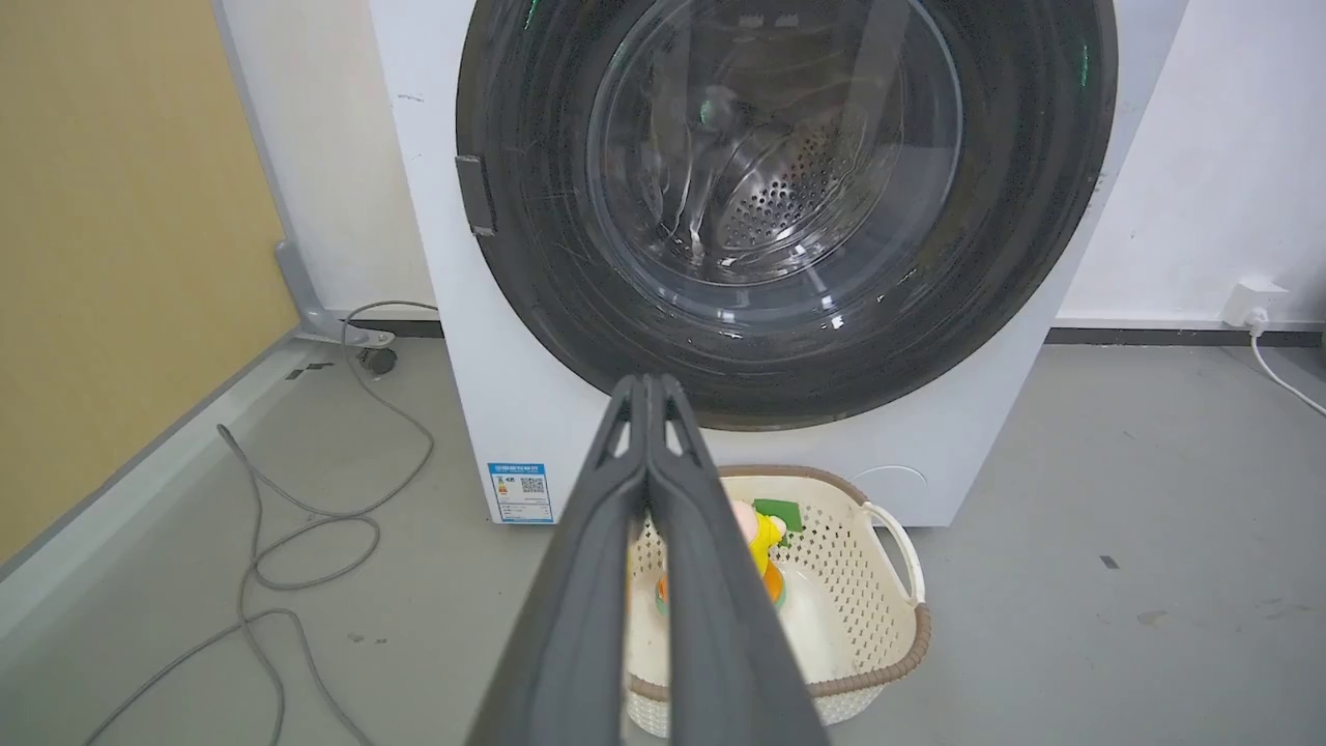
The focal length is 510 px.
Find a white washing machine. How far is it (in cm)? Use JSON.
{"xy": [761, 195], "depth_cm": 47.8}
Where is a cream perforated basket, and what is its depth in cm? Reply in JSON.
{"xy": [876, 612], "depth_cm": 51.0}
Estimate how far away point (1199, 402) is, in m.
0.931
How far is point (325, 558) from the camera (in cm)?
67.4
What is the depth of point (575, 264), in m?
0.454
